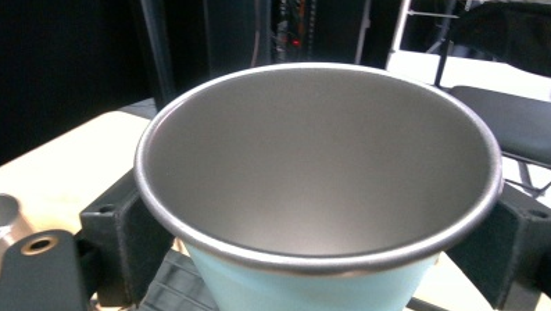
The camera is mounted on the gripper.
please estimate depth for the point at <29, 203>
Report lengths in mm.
About 370 mm from the camera.
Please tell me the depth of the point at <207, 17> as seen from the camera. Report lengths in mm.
Somewhere near 1223 mm.
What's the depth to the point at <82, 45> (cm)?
114 cm from the camera.
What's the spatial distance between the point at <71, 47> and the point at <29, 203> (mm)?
They're about 987 mm apart.
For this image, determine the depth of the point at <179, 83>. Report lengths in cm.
Approximately 150 cm.
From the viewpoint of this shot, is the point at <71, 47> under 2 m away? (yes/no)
Yes.
